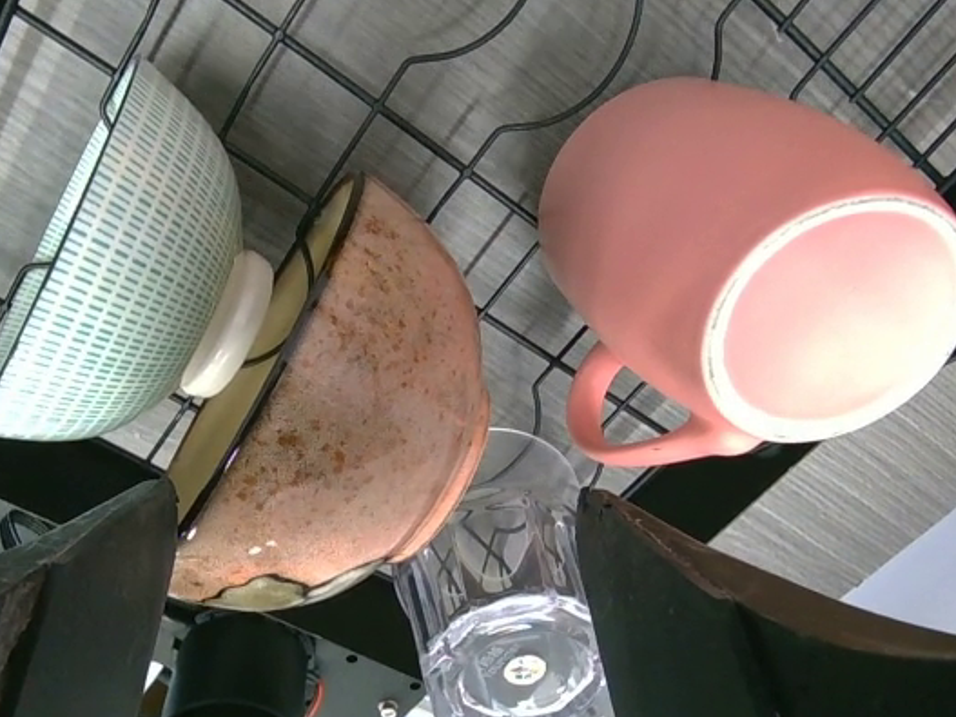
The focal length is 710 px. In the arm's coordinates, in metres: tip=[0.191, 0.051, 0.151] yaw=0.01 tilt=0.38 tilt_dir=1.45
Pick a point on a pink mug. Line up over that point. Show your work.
Pink mug: at (755, 258)
Spot straight below the gripper: (373, 463)
Gap right in the picture: about 0.078 m
Gap up in the picture: about 0.046 m
Picture right, in the arm's axes = (cos(yaw), sin(yaw)) = (cos(0.01), sin(0.01)) = (1.000, 0.010)
Picture up, in the arm's axes = (-sin(yaw), cos(yaw)) = (-0.010, 1.000)
Move = gap right * picture right + gap up * picture up = 0.078 * (1.000, 0.010) + 0.046 * (-0.010, 1.000) = (0.078, 0.047) m
New position = tip + move = (0.191, 0.051) + (0.078, 0.047) = (0.269, 0.098) m
Length of the move = sqrt(0.078^2 + 0.047^2) = 0.091 m
Lined up before moving (within 0.02 m)? 0.091 >= 0.02, so no
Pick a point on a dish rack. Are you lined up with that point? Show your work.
Dish rack: at (877, 53)
Spot straight below the gripper: (373, 463)
Gap right in the picture: about 0.168 m
Gap up in the picture: about 0.082 m
Picture right, in the arm's axes = (cos(yaw), sin(yaw)) = (cos(0.01), sin(0.01)) = (1.000, 0.010)
Picture up, in the arm's axes = (-sin(yaw), cos(yaw)) = (-0.010, 1.000)
Move = gap right * picture right + gap up * picture up = 0.168 * (1.000, 0.010) + 0.082 * (-0.010, 1.000) = (0.167, 0.084) m
New position = tip + move = (0.191, 0.051) + (0.167, 0.084) = (0.358, 0.135) m
Length of the move = sqrt(0.167^2 + 0.084^2) = 0.187 m
Lined up (within 0.02 m)? 0.187 >= 0.02, so no
